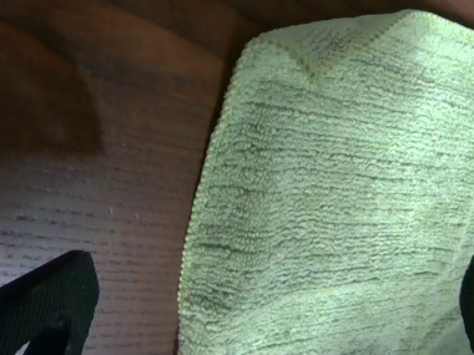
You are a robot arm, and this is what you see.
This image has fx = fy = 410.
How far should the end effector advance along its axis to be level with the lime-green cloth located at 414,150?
8.1 cm

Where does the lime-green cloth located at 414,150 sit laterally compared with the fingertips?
Right: 6.0 cm

